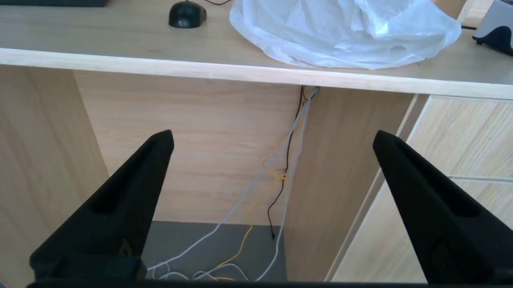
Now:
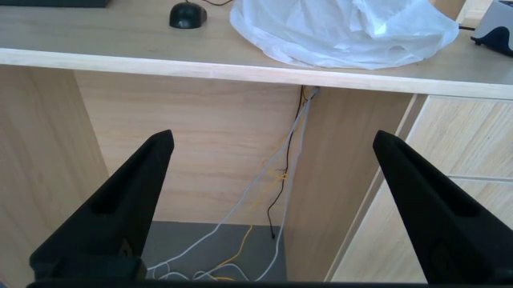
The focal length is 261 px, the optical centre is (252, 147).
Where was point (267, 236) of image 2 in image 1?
[267, 236]
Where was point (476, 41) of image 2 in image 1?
[477, 40]
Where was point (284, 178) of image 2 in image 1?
[284, 177]
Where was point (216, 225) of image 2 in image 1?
[216, 225]
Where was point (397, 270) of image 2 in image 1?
[397, 271]
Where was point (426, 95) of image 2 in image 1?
[428, 95]
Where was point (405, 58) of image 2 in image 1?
[407, 58]
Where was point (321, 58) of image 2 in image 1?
[321, 58]
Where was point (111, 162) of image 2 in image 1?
[111, 162]
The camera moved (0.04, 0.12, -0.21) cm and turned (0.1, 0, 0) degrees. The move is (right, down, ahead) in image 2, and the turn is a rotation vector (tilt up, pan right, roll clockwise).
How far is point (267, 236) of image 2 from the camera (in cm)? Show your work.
Match in image 1: (267, 236)
Lens distortion: small
Without the rotation = (267, 236) rotated by (-0.1, 0, 0) degrees = (267, 237)
Shift in y = 237 - 236 = 1 px, too small to triangulate
Depth by eye ≈ 115.1 cm
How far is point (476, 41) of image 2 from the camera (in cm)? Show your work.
Match in image 1: (477, 40)
Lens distortion: too large to triangulate
Depth by eye ≈ 39.8 cm
